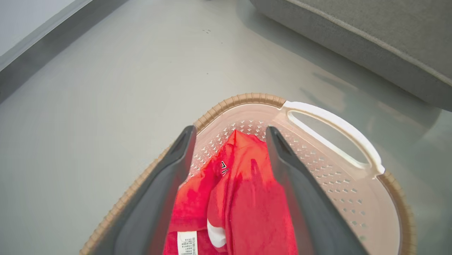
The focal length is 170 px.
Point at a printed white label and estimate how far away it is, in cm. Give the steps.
Location: (187, 242)
Edges: (177, 243), (197, 242)
Span in pixels = √((197 - 177)² + (243 - 242)²) = 20 px
Actual span ≈ 2.6 cm
Depth = focal length · actual span / span in pixels = 170 · 2.6 / 20 = 22.1 cm
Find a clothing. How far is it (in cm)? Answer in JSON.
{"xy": [243, 198], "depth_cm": 21.5}
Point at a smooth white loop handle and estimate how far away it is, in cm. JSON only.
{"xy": [335, 123], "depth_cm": 16.7}
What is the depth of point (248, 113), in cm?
21.8
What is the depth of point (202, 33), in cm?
43.4
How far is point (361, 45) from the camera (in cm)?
29.5
